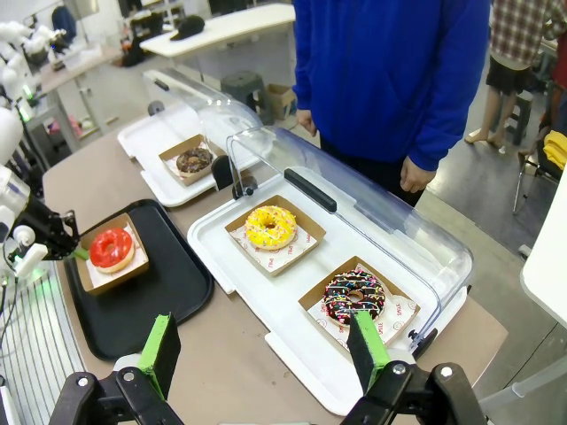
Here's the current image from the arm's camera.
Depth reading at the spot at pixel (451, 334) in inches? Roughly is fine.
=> ~17 inches
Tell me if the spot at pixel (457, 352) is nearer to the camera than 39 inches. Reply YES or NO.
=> YES
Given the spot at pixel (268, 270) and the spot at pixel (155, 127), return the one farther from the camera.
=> the spot at pixel (155, 127)
